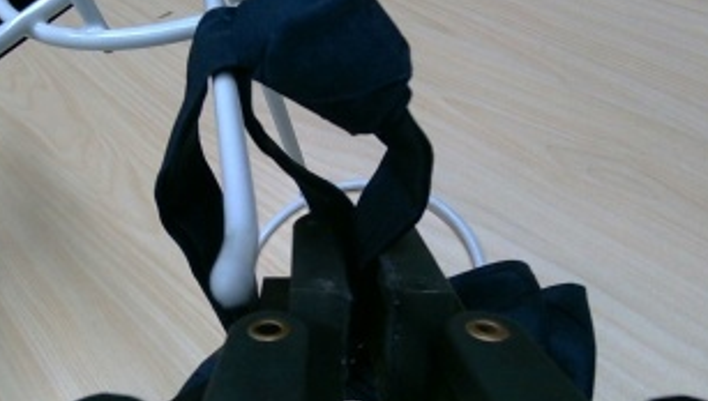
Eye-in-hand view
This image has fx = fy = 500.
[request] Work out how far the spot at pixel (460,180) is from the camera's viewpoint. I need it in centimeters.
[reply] About 30.2 centimeters from the camera.
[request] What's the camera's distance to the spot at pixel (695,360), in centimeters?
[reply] Close to 23.3 centimeters.
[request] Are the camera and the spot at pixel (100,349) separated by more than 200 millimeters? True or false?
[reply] true
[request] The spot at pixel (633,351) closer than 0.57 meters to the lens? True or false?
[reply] true
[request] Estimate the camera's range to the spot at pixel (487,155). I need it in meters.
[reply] It's about 0.309 meters away.
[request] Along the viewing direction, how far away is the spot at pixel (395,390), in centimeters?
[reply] Somewhere near 8.0 centimeters.
